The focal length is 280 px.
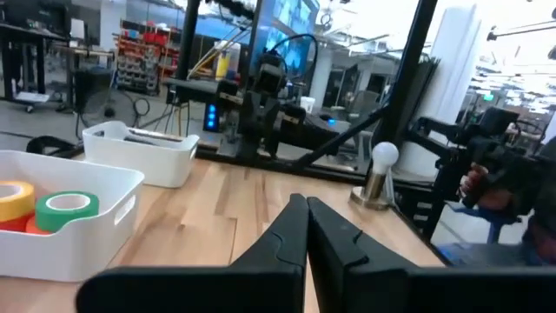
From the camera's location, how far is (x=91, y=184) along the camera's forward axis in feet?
1.27

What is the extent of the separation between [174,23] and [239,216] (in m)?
3.52

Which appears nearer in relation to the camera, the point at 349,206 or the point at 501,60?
the point at 349,206

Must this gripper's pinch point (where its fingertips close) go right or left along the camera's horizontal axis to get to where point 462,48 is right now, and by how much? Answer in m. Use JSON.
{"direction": "right", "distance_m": 2.135}

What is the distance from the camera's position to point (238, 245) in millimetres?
385

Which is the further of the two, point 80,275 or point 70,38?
point 70,38

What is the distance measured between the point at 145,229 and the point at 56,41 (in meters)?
3.88

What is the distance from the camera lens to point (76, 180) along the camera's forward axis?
385 mm

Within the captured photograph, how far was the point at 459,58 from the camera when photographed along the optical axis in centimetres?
331.8

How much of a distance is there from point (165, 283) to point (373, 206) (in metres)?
0.60

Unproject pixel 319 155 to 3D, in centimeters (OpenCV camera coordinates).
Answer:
(10.0, -1.0, 72.7)

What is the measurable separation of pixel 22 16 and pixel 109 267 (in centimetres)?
390.3

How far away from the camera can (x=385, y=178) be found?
2.084 ft

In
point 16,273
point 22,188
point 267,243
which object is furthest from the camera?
point 22,188

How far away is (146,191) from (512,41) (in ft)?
13.19

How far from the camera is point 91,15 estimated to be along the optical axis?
3.28 m

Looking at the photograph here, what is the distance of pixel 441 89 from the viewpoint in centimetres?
348.4

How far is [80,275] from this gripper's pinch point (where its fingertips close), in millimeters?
302

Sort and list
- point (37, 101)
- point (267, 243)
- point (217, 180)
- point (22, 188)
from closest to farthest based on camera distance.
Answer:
point (267, 243) < point (22, 188) < point (217, 180) < point (37, 101)

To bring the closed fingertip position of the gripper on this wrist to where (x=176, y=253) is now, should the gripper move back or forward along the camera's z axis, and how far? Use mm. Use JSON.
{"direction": "forward", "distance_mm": 241}

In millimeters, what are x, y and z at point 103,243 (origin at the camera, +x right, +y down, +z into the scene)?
(-192, 92, 303)

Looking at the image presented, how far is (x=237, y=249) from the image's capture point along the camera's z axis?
1.238 feet

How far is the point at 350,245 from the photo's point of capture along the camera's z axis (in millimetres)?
67

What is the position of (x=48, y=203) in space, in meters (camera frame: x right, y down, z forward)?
(-0.264, 0.051, 0.316)

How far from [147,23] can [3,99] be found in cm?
168.7

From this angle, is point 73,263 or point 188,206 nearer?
point 73,263

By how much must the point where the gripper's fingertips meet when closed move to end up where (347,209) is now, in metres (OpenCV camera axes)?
(0.122, 0.081, 0.447)
